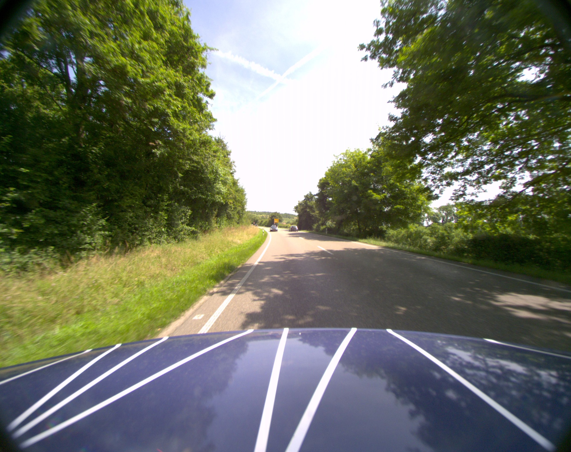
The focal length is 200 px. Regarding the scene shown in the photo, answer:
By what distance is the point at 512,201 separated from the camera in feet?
29.5

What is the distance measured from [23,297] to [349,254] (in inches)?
437

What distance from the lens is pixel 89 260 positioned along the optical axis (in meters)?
6.42

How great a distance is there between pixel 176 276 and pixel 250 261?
3.46 meters

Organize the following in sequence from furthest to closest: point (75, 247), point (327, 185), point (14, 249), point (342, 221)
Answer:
1. point (342, 221)
2. point (327, 185)
3. point (75, 247)
4. point (14, 249)

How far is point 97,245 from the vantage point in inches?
274

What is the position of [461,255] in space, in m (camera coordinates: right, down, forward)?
(9.39, 1.48, 10.74)

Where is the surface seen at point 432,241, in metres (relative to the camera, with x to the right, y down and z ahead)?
(26.96, 2.45, 36.93)

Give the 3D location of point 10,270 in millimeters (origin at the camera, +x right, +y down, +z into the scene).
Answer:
(-6423, 985, 4670)

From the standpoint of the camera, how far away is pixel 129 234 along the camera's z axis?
28.3 feet

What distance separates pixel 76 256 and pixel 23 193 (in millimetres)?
2075

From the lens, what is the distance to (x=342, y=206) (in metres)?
23.8

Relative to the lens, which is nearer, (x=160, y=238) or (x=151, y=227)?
(x=151, y=227)

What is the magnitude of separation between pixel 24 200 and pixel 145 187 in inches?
178

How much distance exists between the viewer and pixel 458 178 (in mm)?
9612

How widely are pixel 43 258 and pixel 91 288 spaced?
259 cm

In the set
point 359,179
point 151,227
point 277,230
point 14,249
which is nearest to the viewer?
point 14,249

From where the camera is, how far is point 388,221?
18815 mm

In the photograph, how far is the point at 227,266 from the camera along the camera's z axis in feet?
24.8

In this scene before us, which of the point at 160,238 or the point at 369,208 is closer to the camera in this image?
the point at 160,238

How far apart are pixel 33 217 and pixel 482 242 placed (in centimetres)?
1725

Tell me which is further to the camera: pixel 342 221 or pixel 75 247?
pixel 342 221

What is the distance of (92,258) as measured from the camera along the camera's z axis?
6.67 metres
